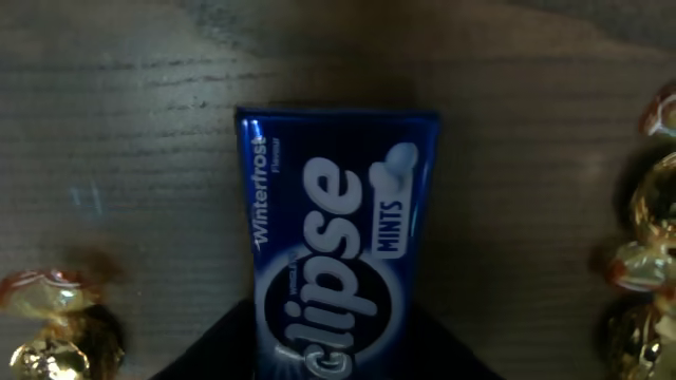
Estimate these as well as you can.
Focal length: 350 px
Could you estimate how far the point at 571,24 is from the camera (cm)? 8.0 centimeters.
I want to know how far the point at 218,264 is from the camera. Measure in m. 0.094 meters.
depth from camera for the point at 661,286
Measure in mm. 89 millimeters.
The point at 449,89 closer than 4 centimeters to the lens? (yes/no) No.
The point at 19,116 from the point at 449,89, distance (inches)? 4.1 inches.
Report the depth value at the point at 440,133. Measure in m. 0.086 meters.
